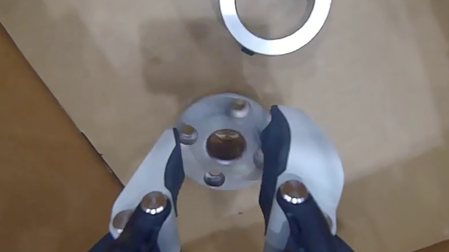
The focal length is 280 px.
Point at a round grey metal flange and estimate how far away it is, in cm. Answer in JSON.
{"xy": [215, 155], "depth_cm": 12.9}
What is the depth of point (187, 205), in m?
0.18
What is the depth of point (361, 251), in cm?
18.8
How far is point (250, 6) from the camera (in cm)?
13.3
